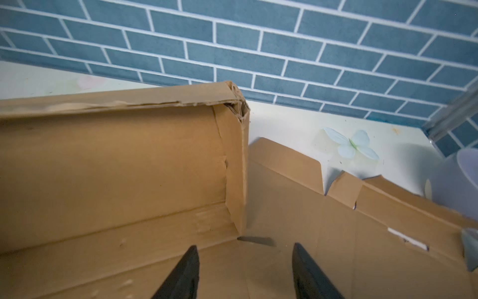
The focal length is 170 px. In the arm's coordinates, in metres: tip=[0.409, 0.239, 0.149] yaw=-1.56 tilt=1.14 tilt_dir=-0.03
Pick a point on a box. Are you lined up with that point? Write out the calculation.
Box: at (123, 172)
Going straight down, the gripper lands at: (231, 278)
Offset right in the image ≈ -0.119 m
Offset up in the image ≈ 0.080 m
Image right, in the arm's axes = (cos(yaw), sin(yaw)) = (cos(-1.56), sin(-1.56)) = (0.011, -1.000)
Image up, in the arm's axes = (-sin(yaw), cos(yaw)) = (1.000, 0.011)
Move = offset right * image right + offset up * image up = -0.119 * (0.011, -1.000) + 0.080 * (1.000, 0.011) = (0.079, 0.120) m
Target = tip + move = (0.409, 0.239) + (0.079, 0.120) = (0.488, 0.359) m
Length of the move = sqrt(0.079^2 + 0.120^2) = 0.144 m
Lined up (within 0.02 m)? 0.144 >= 0.02, so no
